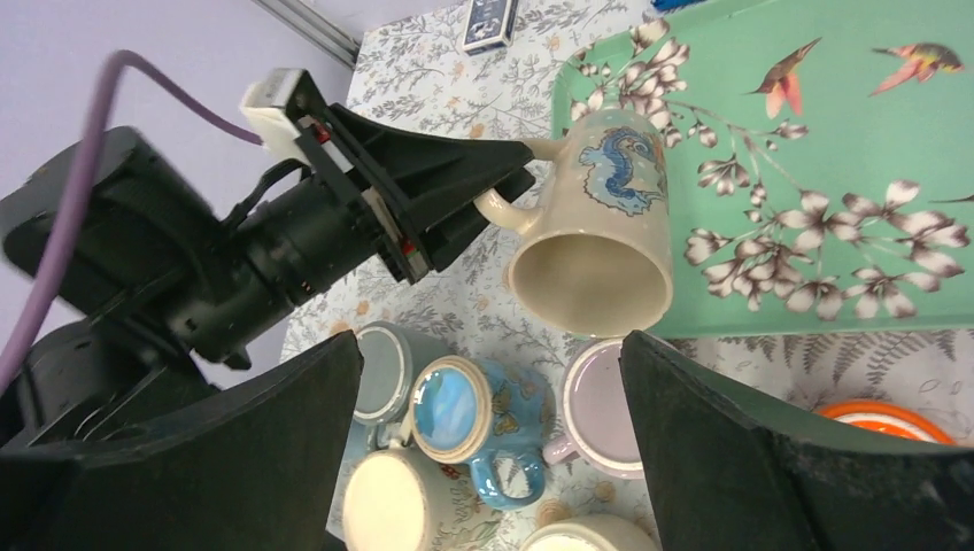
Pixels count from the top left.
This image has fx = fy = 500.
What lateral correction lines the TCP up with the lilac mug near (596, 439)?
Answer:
7.5 centimetres to the right
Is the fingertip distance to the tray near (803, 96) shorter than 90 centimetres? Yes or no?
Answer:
yes
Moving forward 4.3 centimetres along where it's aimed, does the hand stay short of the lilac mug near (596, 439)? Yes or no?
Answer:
yes
